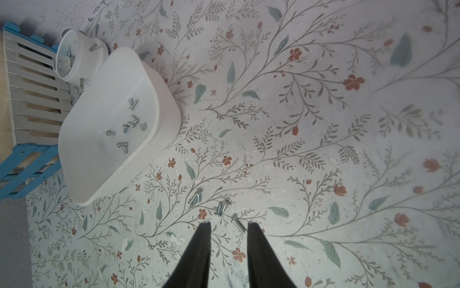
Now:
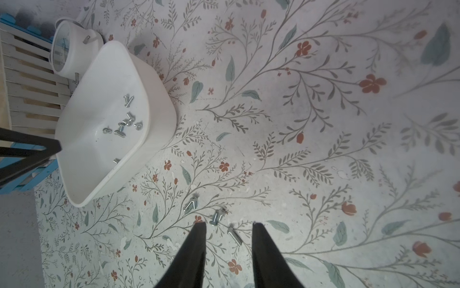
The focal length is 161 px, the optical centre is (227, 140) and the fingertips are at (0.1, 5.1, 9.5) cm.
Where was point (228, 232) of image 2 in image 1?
[232, 221]
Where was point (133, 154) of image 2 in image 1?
[141, 151]
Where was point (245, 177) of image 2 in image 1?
[247, 169]
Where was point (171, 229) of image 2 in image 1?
[176, 224]
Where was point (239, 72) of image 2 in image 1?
[239, 75]
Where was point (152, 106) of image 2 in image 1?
[161, 105]
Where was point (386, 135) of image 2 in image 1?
[367, 124]
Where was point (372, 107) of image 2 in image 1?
[354, 102]
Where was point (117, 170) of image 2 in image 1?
[125, 166]
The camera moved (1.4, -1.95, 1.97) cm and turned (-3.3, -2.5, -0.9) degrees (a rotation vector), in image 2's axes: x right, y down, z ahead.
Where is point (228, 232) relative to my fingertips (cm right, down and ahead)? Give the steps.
In image 1: (232, 221)
Lens distortion: small
Without the rotation = (232, 221) rotated by (3.3, 2.5, 0.9) degrees = (238, 210)
Parallax in y = 210 - 232 = -22 px
Pixels from centre = 210 - 140 = 70 px
Depth = (focal length * move down - pixels from centre * move ahead) / parallax = (161 * (-1.95) - 70 * 1.97) / (-22) = (-313.95 - 137.9) / (-22) = -451.85 / (-22) = 20.5 cm
Right of the camera: about 0.1 cm
Down from the camera: about 10.9 cm
Offset = (right, down, depth) - fingertips = (0.1, 10.9, 20.5) - (0.1, 5.1, 9.5) = (0.0, 5.8, 11.0) cm
Between the fingers? no
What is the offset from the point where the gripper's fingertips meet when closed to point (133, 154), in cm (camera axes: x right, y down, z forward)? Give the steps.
In image 1: (141, 151)
Lens distortion: small
Without the rotation = (141, 151) rotated by (3.3, 2.5, 0.9) degrees = (150, 140)
Parallax in x = 150 - 133 = 17 px
Pixels from centre = 150 - 227 = -77 px
Depth = (focal length * move right - pixels from centre * move ahead) / parallax = (161 * 1.4 - (-77) * 1.97) / 17 = (225.4 - (-151.69)) / 17 = 377.09 / 17 = 22.2 cm
Right of the camera: about -13.0 cm
Down from the camera: about 1.7 cm
Offset = (right, down, depth) - fingertips = (-13.0, 1.7, 22.2) - (0.1, 5.1, 9.5) = (-13.1, -3.4, 12.7) cm
Between the fingers? no
